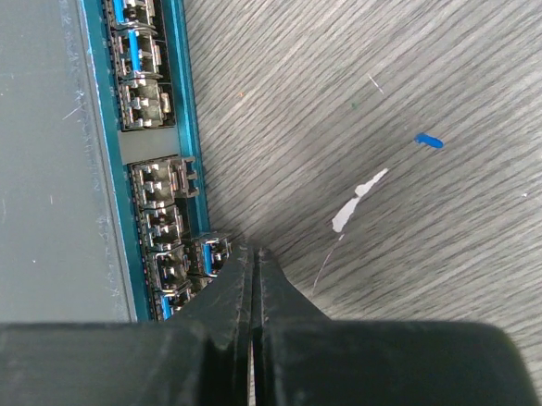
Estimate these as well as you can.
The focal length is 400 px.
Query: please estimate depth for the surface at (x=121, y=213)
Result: 0.129 metres.
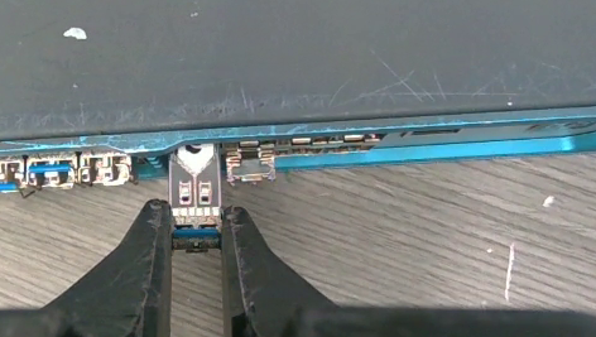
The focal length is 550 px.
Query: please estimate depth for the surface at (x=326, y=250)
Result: 0.171 metres.
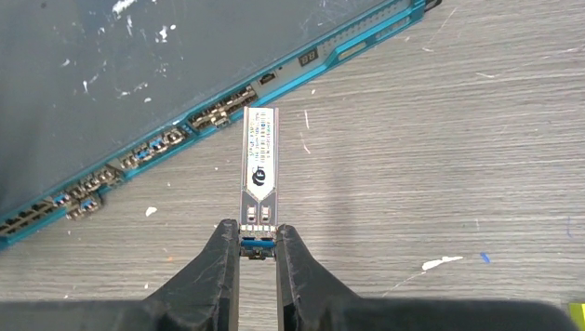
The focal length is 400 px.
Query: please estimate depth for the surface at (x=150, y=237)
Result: 0.329 metres.
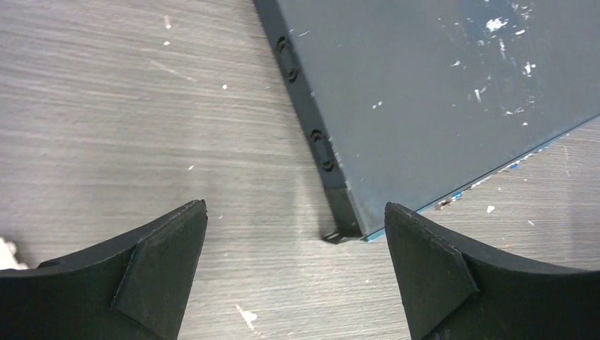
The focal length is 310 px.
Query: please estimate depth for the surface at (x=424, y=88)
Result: 0.265 metres.
